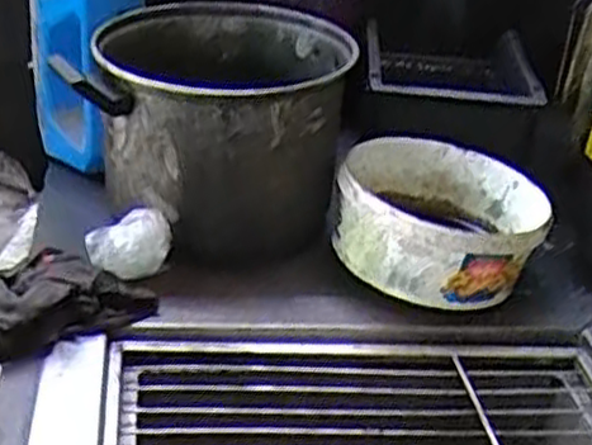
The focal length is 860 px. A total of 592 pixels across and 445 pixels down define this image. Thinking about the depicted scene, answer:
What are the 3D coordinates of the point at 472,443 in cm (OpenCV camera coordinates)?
(14.0, 17.6, 69.6)

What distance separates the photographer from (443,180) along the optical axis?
0.94m

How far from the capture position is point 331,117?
83.1 cm

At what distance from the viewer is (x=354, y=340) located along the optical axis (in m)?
0.78

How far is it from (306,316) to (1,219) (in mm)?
584

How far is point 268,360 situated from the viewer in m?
0.75

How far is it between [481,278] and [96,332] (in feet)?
1.13

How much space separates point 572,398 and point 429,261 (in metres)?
0.17

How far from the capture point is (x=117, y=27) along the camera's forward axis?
2.953 ft

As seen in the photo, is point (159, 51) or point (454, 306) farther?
point (159, 51)

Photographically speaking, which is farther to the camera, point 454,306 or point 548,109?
point 548,109

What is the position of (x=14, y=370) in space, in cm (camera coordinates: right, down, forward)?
(-22.9, 12.1, 68.5)

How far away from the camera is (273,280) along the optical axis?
2.736 feet

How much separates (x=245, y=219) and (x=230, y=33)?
0.818 feet

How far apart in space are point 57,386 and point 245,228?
249mm

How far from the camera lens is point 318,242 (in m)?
0.89

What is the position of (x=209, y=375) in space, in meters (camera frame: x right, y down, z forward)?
(-0.074, 0.133, 0.739)

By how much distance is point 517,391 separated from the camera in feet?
2.53

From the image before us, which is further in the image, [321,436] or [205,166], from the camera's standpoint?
[205,166]

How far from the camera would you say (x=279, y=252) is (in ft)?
2.82

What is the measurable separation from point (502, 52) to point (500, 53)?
17 millimetres

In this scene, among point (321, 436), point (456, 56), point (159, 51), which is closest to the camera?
point (321, 436)

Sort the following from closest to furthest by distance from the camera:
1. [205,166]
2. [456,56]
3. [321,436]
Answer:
[321,436]
[205,166]
[456,56]
